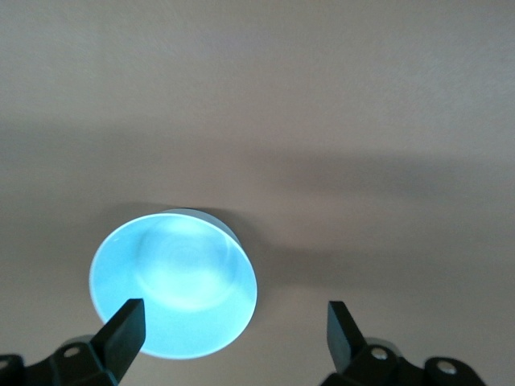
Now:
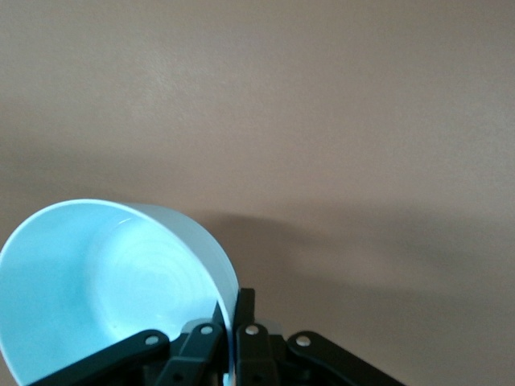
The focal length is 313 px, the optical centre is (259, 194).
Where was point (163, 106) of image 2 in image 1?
out of view
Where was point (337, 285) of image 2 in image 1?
[96, 232]
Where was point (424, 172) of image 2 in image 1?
[146, 120]
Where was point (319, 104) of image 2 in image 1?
[34, 61]
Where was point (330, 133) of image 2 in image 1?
[52, 90]
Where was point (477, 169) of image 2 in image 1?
[192, 113]
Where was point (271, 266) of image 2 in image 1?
[33, 221]
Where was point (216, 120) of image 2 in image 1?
out of view
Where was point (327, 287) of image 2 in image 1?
[87, 234]
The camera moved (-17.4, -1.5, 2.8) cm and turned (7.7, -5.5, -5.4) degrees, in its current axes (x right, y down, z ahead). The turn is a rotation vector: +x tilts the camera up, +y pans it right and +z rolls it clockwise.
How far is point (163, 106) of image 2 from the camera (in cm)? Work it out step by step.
Match in image 1: out of view, so can't triangulate
Estimated depth ≈ 23.1 cm
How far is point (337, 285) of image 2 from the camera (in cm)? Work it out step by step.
Match in image 1: (96, 232)
Lens distortion: small
Without the rotation = (96, 232) rotated by (-7.7, 5.5, 5.4) degrees = (125, 259)
Shift in x = 125 - 337 = -212 px
Pixels from centre = 125 - 259 = -134 px
Depth = (focal length · move right - pixels from centre · move ahead) / shift = (313 · (-17.4) - (-134) · 2.8) / (-212) = (-5446.2 - (-375.2)) / (-212) = -5071 / (-212) = 23.9 cm
